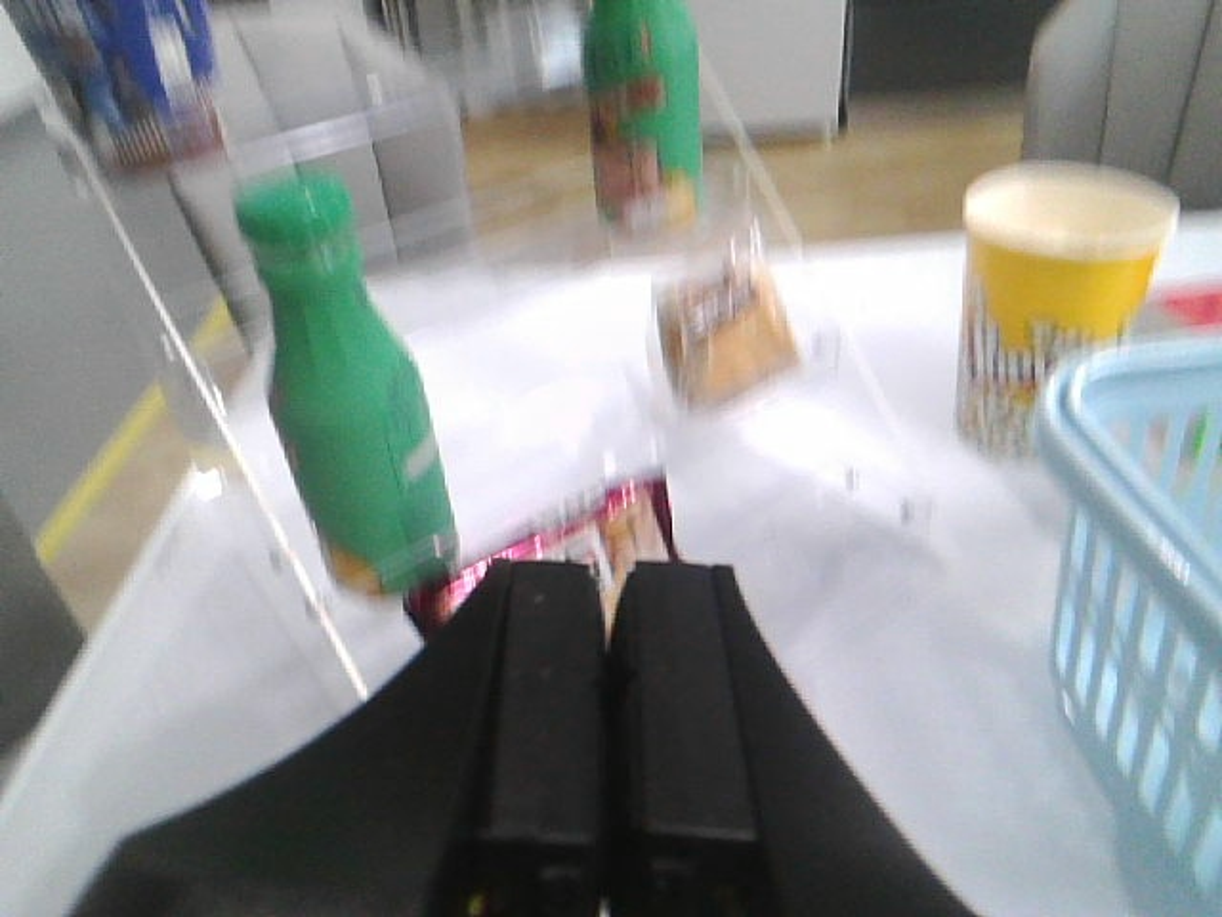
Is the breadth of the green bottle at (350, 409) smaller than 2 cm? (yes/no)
No.
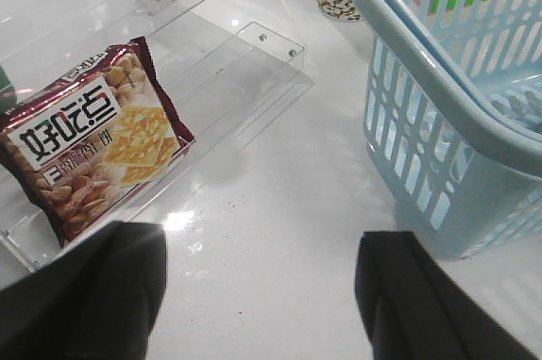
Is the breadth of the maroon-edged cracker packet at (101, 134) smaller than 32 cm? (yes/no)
Yes.
